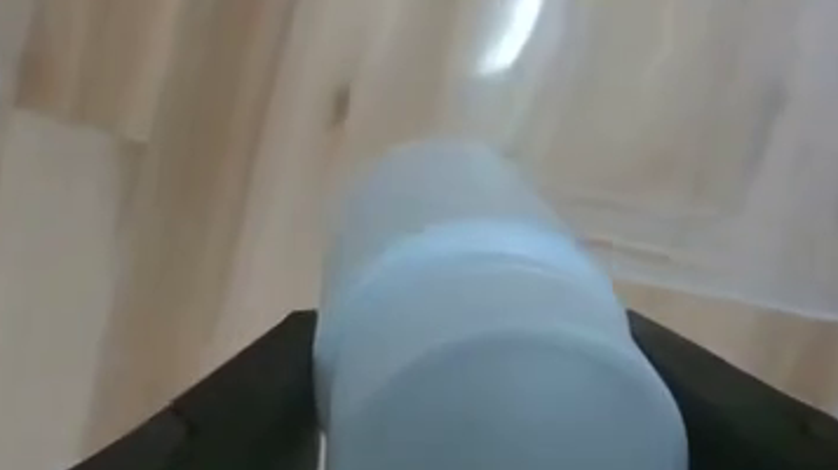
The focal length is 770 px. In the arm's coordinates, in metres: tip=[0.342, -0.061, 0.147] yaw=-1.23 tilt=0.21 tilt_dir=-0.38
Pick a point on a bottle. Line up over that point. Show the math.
Bottle: at (494, 405)
Going straight down, the gripper lands at: (463, 338)
Error right in the picture ≈ -0.006 m (measured parallel to the ground, though from here the point appears right of the landing spot)
Error up in the picture ≈ 0.007 m (measured parallel to the ground, though from here the point appears below the landing spot)
Picture right, in the arm's axes = (cos(yaw), sin(yaw)) = (cos(-1.23), sin(-1.23)) = (0.334, -0.942)
Picture up, in the arm's axes = (-sin(yaw), cos(yaw)) = (0.942, 0.334)
Move = error right · picture right + error up · picture up = -0.006 · (0.334, -0.942) + 0.007 · (0.942, 0.334) = (0.005, 0.008) m
Target = tip + move = (0.342, -0.061) + (0.005, 0.008) = (0.347, -0.053) m
Length of the move = √(0.005² + 0.008²) = 0.009 m
Already lined up (within 0.02 m)? 0.009 < 0.02, so yes
